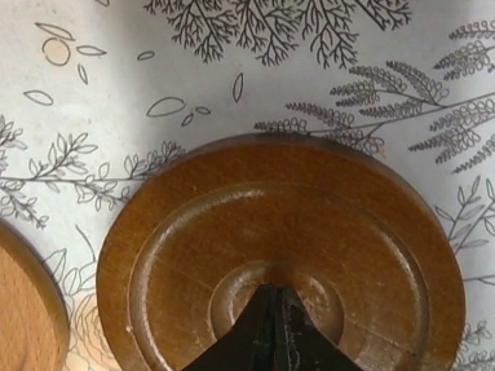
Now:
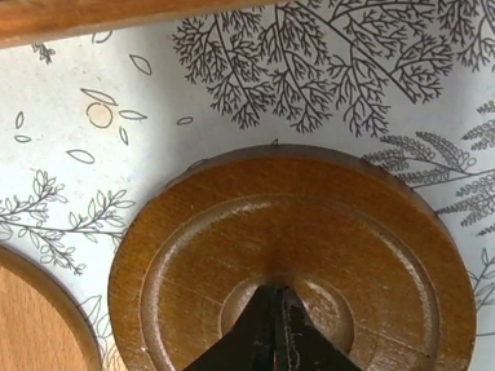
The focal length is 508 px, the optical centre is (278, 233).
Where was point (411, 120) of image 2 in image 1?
[381, 49]
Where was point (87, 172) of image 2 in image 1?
[46, 115]
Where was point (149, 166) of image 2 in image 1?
[110, 106]
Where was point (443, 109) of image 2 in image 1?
[414, 36]
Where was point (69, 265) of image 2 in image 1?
[31, 217]
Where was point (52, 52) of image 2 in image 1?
out of view
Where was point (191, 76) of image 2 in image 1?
[151, 7]
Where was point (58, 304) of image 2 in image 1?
[20, 258]
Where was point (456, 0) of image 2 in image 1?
out of view
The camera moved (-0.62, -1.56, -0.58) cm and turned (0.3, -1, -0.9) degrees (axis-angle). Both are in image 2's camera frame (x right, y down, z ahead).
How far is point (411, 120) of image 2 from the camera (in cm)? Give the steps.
Same point in image 1: (381, 49)
Lens distortion: small
With the camera's turn undone = (381, 49) rotated by (-0.3, 1, 0.9) degrees = (393, 53)
Parallax in y = 53 - 120 = -67 px
Pixels from centre = 53 - 233 = -180 px
Depth = (focal length * move down - pixels from centre * move ahead) / parallax = (508 * (-1.56) - (-180) * (-0.58)) / (-67) = (-792.48 - 104.4) / (-67) = -896.88 / (-67) = 13.4 cm
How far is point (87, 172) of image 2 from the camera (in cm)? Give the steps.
Same point in image 1: (46, 115)
Lens distortion: small
With the camera's turn undone = (46, 115) rotated by (-0.3, 1, 0.9) degrees = (59, 115)
Parallax in y = 115 - 172 = -57 px
Pixels from centre = 115 - 233 = -118 px
Depth = (focal length * move down - pixels from centre * move ahead) / parallax = (508 * (-1.56) - (-118) * (-0.58)) / (-57) = (-792.48 - 68.44) / (-57) = -860.92 / (-57) = 15.1 cm
